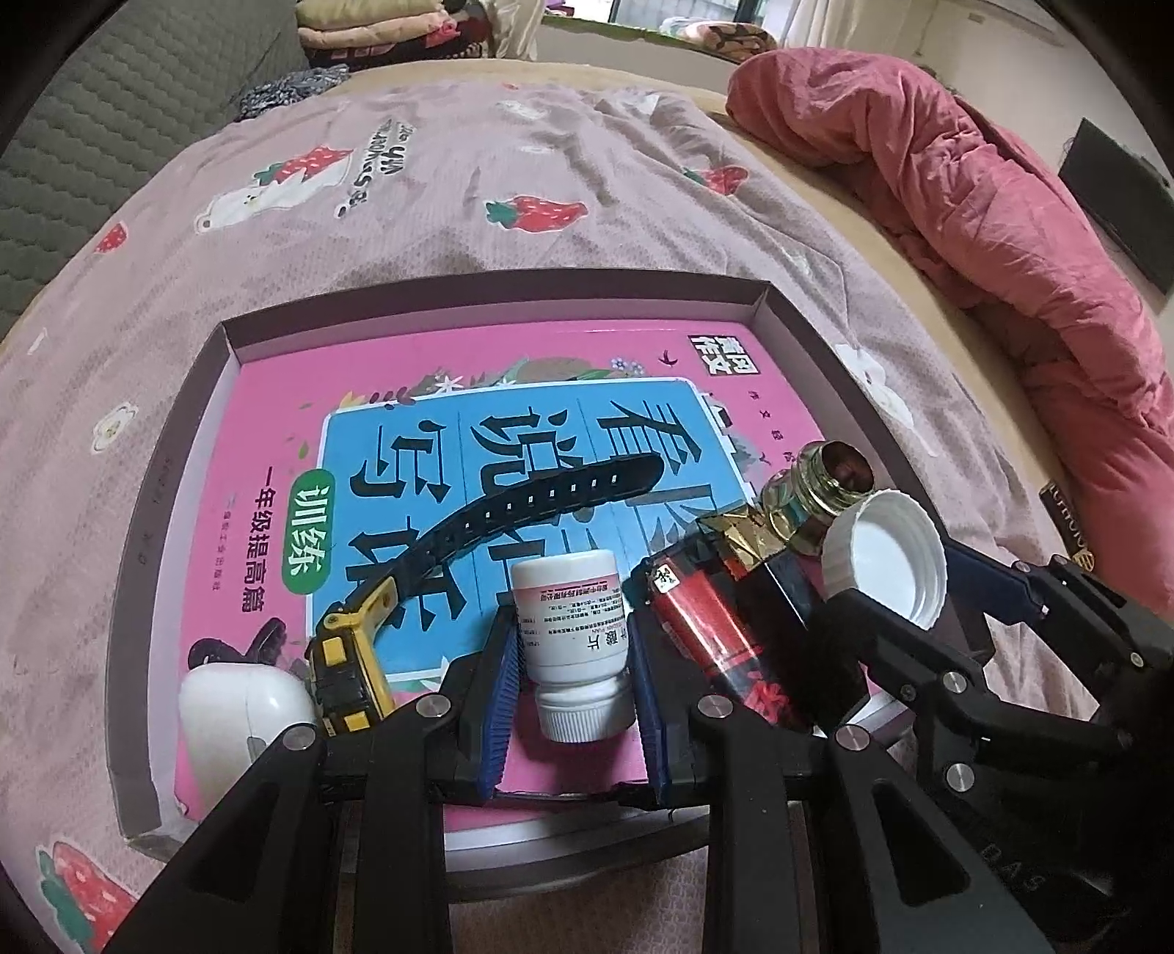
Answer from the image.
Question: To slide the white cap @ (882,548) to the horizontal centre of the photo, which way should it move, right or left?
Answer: Left.

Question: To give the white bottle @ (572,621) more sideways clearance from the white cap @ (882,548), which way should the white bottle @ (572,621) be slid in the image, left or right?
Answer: Left.

